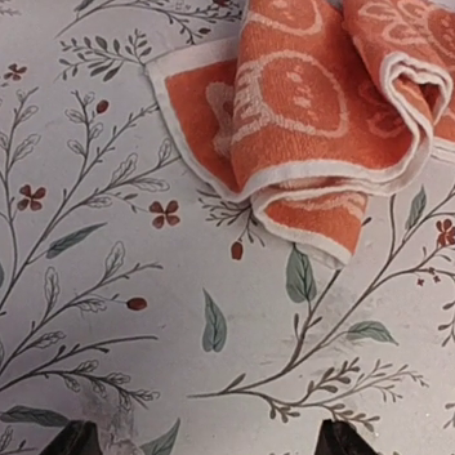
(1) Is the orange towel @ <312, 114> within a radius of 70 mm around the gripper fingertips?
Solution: no
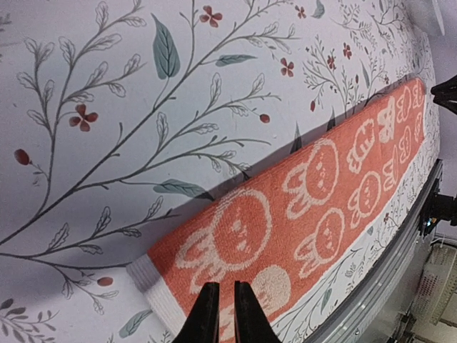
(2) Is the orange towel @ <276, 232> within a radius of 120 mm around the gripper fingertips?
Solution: yes
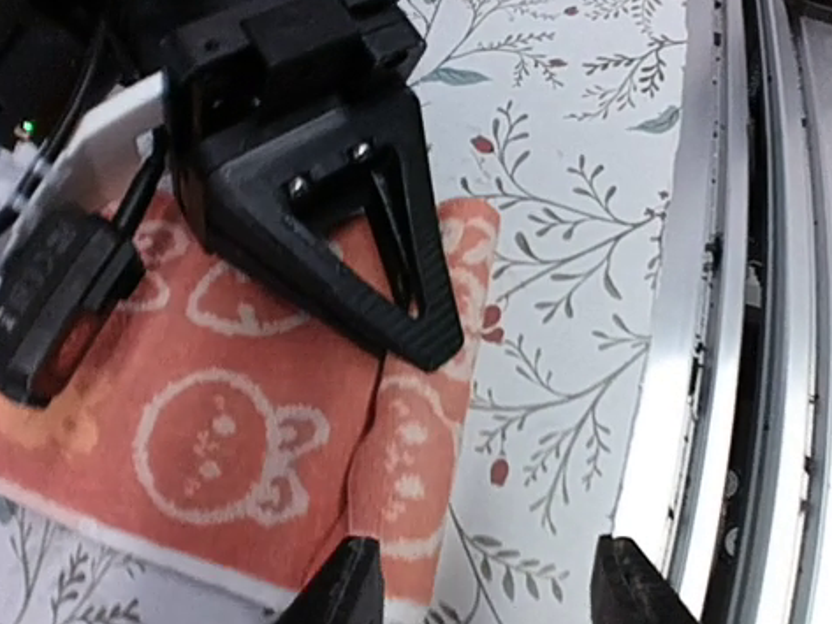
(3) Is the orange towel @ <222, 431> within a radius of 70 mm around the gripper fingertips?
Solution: no
